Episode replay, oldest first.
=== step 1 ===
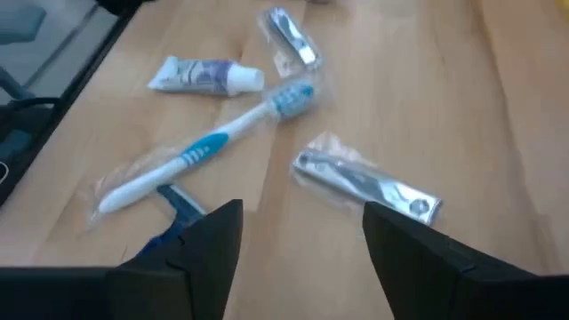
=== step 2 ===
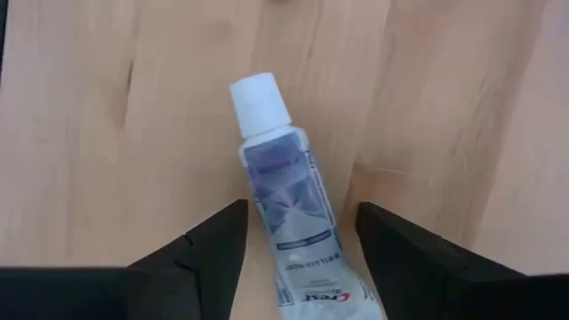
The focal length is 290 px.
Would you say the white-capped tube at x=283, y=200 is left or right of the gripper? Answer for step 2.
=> left
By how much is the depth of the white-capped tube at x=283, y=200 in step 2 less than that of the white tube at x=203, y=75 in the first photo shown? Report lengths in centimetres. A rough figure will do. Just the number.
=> 12
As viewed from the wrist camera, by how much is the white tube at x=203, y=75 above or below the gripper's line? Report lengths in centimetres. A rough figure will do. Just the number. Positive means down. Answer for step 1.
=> -4
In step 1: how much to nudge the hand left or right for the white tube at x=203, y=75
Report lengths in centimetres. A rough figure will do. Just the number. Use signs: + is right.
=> -7
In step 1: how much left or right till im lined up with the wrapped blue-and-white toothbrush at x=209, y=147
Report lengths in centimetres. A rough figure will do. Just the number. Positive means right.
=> -6
